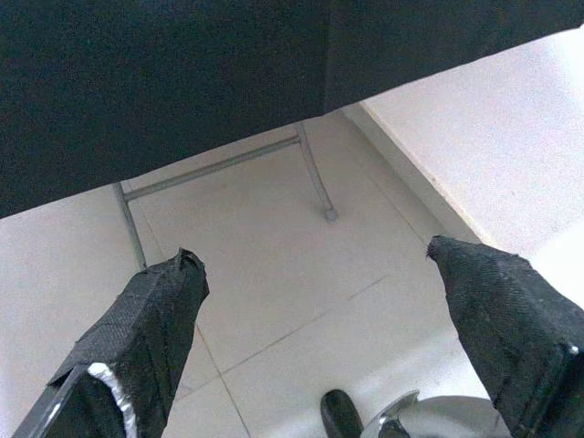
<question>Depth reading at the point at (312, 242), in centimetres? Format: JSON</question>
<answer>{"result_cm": 86.8}</answer>
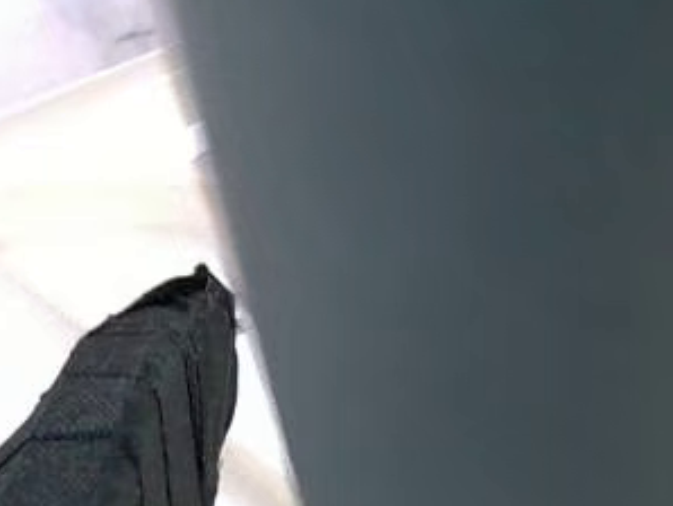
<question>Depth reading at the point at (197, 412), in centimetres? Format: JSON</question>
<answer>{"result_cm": 8.8}</answer>
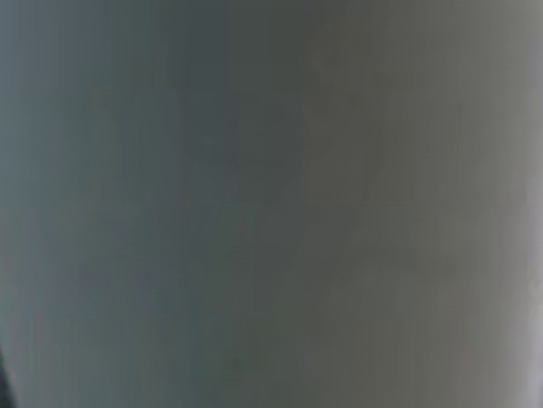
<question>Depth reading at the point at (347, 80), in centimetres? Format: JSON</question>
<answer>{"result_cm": 4.8}</answer>
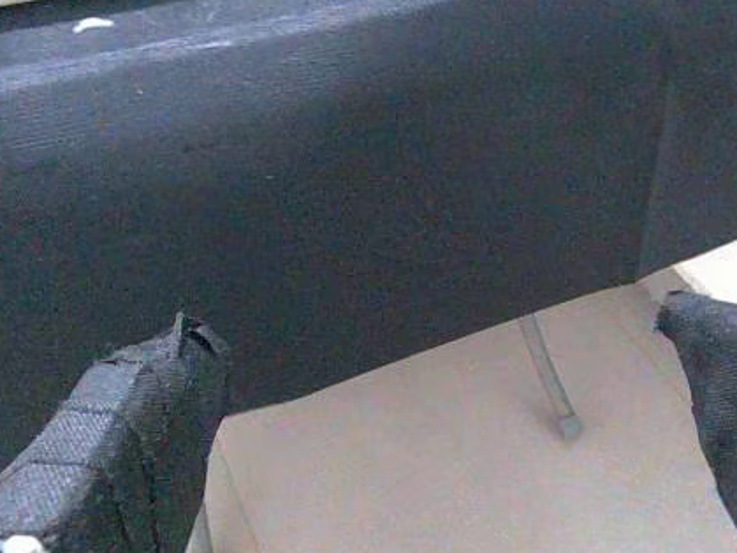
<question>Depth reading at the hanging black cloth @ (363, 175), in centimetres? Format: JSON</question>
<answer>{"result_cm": 19.8}</answer>
